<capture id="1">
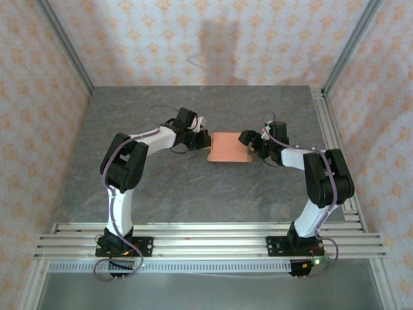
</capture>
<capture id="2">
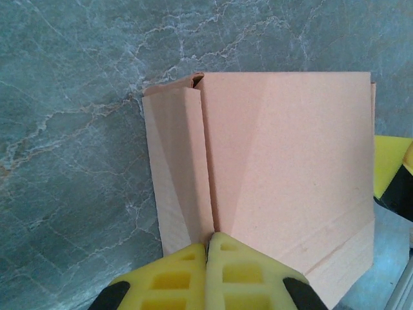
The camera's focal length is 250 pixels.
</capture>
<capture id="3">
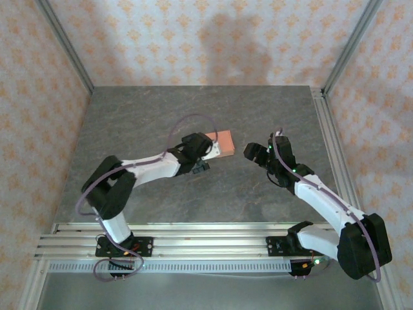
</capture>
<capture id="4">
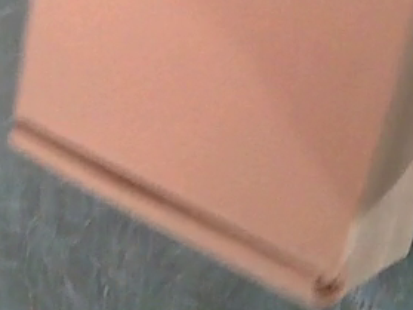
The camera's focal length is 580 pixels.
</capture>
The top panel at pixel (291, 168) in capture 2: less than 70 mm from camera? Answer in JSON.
{"estimate": false}
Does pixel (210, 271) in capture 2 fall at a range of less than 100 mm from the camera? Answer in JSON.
{"estimate": true}
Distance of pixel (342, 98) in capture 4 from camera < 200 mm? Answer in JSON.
{"estimate": true}
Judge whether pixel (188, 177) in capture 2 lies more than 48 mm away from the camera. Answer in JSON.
{"estimate": true}
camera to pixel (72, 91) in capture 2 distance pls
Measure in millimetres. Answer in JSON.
{"estimate_mm": 96}
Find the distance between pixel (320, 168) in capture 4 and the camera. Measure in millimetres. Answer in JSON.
{"estimate_mm": 108}
